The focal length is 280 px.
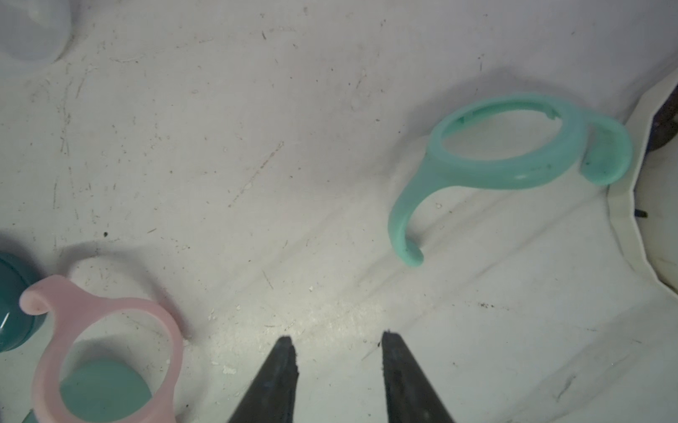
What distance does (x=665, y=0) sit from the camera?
161 mm

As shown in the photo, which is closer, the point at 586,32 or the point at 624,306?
the point at 586,32

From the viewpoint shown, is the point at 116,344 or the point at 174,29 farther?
the point at 116,344

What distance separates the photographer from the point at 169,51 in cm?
17.4

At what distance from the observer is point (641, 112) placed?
6.36 inches

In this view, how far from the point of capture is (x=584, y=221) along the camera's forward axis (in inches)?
7.15

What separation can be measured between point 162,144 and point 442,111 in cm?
18.3

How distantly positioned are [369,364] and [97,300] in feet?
0.582

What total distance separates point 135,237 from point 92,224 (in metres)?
0.031

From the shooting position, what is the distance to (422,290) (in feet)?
0.631

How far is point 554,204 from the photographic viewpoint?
0.593ft

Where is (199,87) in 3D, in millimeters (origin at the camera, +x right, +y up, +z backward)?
(-90, 75, -177)

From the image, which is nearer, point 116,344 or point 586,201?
point 586,201

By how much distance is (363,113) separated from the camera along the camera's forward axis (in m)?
0.176

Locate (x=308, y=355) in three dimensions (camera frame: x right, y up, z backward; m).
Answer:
(-0.021, -0.092, -0.202)

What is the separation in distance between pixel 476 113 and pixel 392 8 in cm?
7.9

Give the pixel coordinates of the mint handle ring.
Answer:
[505,153]

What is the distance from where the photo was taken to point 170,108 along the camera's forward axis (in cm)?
17.9
